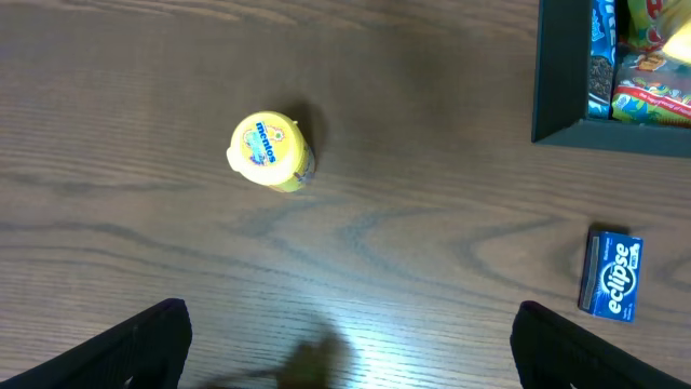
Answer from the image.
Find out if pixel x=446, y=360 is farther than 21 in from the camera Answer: nope
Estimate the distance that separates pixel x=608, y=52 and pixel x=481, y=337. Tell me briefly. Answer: It comes to 11.1 in.
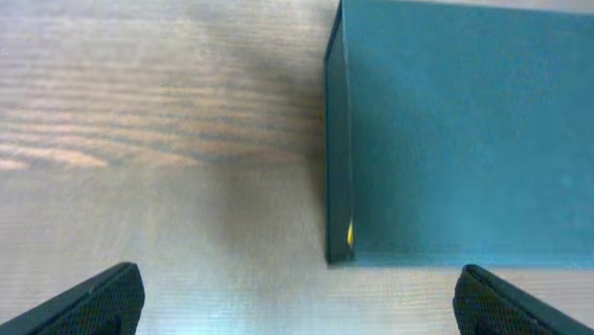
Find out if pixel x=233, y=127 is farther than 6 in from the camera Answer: yep
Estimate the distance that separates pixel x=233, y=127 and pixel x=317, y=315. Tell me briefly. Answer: It comes to 6.4 in.
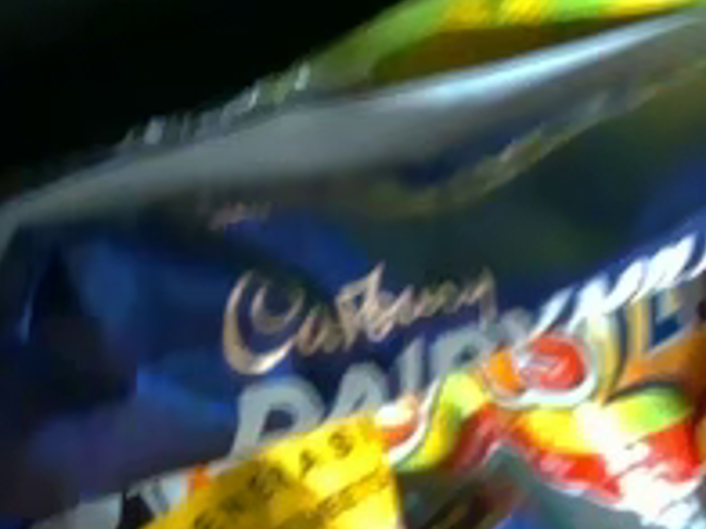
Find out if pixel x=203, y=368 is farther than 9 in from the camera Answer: nope
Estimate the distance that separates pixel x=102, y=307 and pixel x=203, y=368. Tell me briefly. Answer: It comes to 0.5 in.
